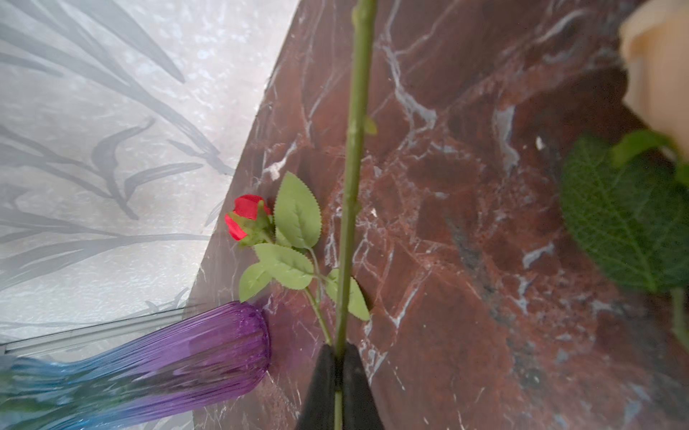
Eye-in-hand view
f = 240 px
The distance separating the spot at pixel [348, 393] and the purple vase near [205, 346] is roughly 263 mm.
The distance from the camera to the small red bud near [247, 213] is 284 mm.
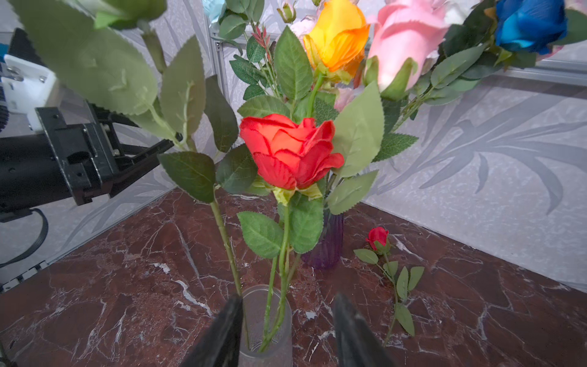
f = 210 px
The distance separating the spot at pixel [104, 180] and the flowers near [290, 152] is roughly 156 mm.
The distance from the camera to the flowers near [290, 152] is 137 mm.
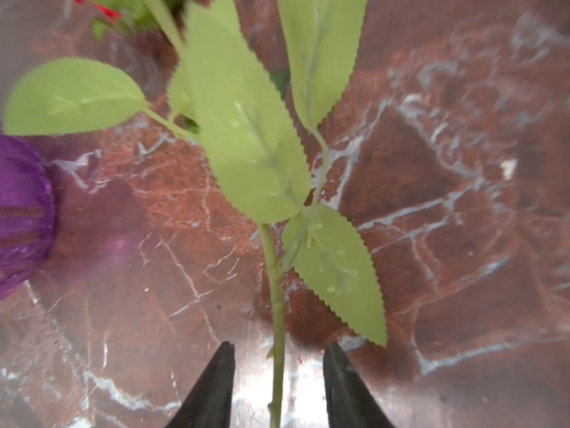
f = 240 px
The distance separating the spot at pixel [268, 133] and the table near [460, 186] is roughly 74 mm.
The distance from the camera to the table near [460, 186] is 92 mm.
